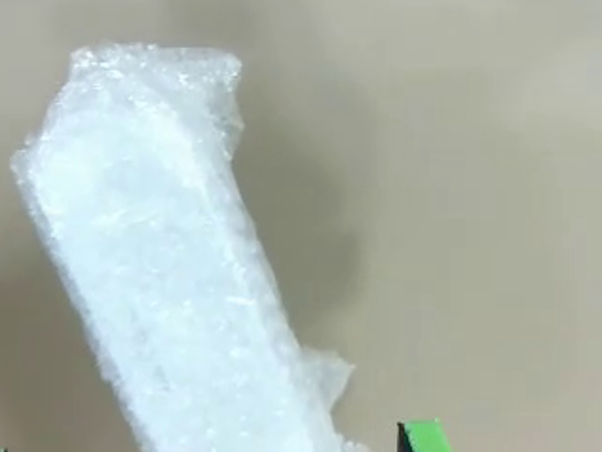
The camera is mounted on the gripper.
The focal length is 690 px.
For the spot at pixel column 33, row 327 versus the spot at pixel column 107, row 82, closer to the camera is the spot at pixel column 107, row 82.
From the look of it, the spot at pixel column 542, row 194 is 30.2cm from the camera.
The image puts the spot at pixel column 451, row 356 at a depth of 30.3cm.
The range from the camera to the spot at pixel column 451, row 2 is 28.5cm.
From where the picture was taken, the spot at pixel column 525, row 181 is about 30.0cm away.
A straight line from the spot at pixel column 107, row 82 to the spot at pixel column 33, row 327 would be 12.9cm long.
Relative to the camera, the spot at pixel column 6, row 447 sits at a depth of 26.9cm.
